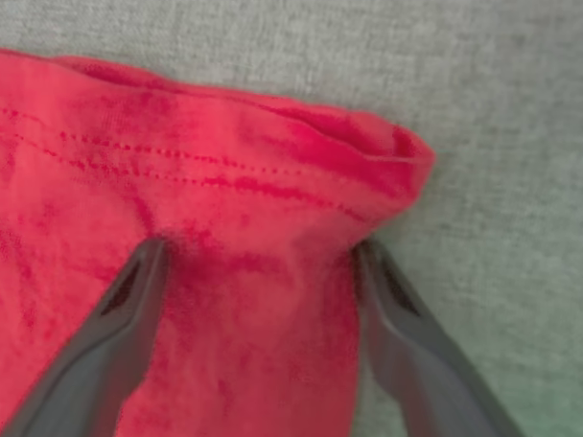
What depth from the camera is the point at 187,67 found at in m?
0.126

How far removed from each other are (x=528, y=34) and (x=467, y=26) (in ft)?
0.044

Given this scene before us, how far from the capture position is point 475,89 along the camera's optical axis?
0.365 ft

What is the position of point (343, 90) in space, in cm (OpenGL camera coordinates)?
(1.3, 3.2, -11.8)

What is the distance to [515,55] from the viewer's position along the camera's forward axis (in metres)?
0.109

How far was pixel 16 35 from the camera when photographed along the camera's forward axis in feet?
0.448

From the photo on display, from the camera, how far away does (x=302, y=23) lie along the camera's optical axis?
0.395ft

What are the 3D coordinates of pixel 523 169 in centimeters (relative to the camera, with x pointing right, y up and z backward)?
(5.1, 1.1, -10.7)

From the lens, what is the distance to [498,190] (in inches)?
4.26

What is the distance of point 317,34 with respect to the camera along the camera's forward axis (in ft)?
0.392

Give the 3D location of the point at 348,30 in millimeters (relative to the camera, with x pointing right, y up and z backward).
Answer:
(14, 47, -118)

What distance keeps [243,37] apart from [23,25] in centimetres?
7.1

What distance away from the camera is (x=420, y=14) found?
11.4cm

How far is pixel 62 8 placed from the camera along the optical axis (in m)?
0.134
